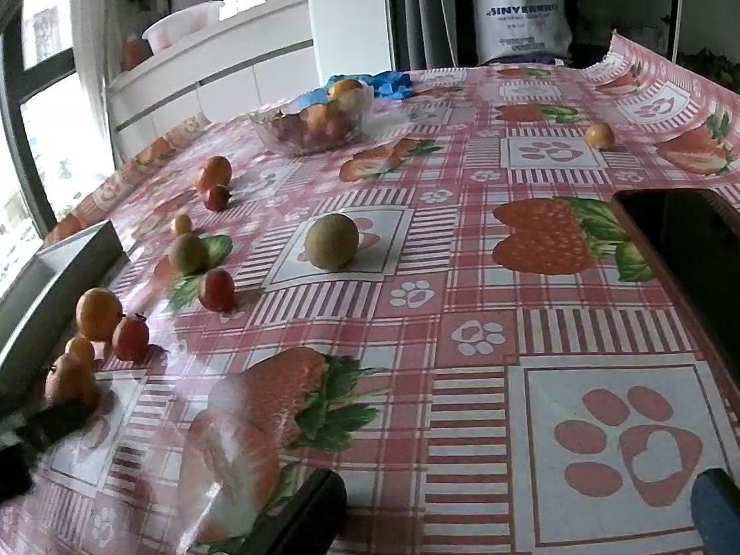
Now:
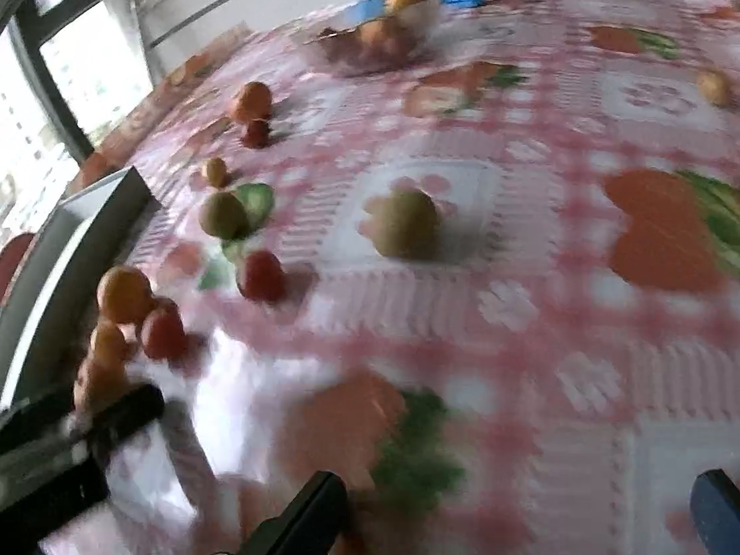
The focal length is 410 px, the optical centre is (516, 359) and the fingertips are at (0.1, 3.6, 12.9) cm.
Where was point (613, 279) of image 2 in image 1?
[502, 271]
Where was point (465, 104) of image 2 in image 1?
[389, 169]
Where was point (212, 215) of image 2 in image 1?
[181, 251]
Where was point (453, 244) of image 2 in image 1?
[373, 260]
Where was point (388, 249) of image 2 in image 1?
[321, 265]
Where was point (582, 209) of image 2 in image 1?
[478, 229]
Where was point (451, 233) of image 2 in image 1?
[372, 253]
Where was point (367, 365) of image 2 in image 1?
[299, 345]
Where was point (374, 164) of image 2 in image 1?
[314, 215]
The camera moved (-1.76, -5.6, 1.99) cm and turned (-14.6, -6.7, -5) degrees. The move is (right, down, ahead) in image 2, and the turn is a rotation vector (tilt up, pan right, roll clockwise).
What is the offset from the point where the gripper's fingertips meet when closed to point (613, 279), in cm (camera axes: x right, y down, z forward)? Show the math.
In image 1: (502, 271)
Lens distortion: small
Corrected for the turn = (502, 271) rotated by (14.6, 6.7, 5) degrees = (565, 153)
Disparity in y = 153 - 279 = -126 px
Pixels from centre = 153 - 359 = -206 px
Depth = (focal length * move down - pixels from centre * move ahead) / disparity = (410 * (-5.6) - (-206) * 1.99) / (-126) = (-2296 - (-409.94)) / (-126) = -1886.06 / (-126) = 15.0 cm
Right of the camera: about 3.7 cm
Down from the camera: about -3.0 cm
Offset = (right, down, depth) - fingertips = (3.7, -3.0, 15.0) - (0.1, 3.6, 12.9) = (3.6, -6.6, 2.1) cm
Between the fingers? no
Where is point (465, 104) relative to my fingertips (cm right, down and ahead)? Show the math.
In image 1: (389, 169)
Lens distortion: too large to triangulate
Estimated depth: about 21.5 cm
Right of the camera: about -3.2 cm
Down from the camera: about -15.7 cm
Offset = (right, down, depth) - fingertips = (-3.2, -15.7, 21.5) - (0.1, 3.6, 12.9) = (-3.3, -19.3, 8.6) cm
Between the fingers? no
